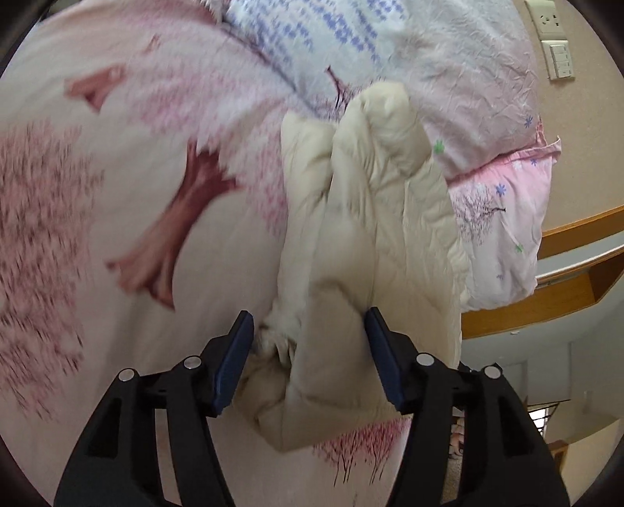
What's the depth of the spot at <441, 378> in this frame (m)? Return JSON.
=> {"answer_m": 0.063}
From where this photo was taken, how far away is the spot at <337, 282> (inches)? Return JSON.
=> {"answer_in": 4.5}
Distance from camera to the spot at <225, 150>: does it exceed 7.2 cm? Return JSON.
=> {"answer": true}
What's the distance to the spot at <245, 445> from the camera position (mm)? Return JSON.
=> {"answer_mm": 96}
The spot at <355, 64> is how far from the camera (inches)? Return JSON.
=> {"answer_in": 7.1}
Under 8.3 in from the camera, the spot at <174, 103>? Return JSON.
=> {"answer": true}
